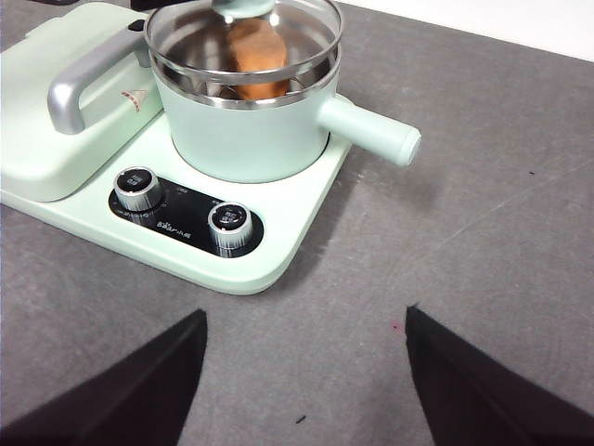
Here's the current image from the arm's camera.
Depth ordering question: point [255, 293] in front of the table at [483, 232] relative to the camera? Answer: Yes
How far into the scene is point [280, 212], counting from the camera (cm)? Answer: Around 35.1 cm
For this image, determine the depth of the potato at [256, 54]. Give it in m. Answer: Around 0.333 m
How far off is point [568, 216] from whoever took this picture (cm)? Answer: Around 43.6 cm
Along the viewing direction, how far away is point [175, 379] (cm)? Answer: Around 9.9 cm
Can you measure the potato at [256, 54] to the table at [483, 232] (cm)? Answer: Around 27.2 cm
